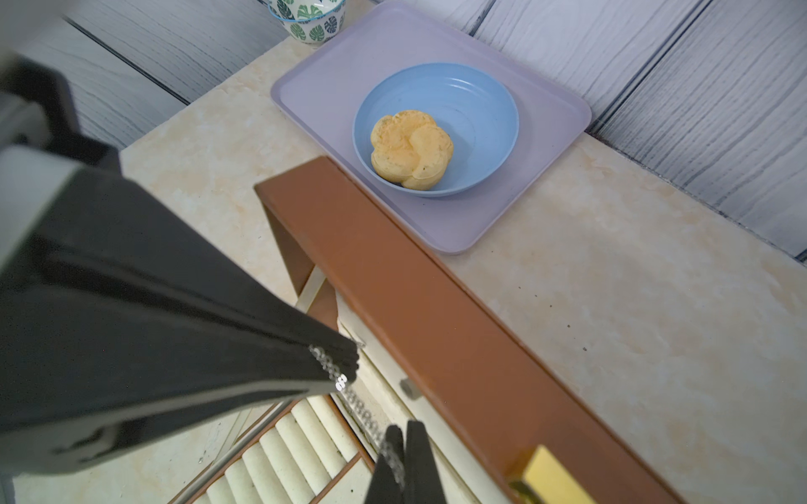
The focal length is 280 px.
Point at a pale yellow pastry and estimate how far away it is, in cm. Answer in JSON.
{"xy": [413, 145], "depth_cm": 32.2}
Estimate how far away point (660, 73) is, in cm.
29.2
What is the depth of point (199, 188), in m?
0.382
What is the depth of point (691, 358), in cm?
25.0
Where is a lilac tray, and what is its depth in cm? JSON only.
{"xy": [396, 39], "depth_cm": 43.5}
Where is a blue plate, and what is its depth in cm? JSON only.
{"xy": [452, 91], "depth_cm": 37.4}
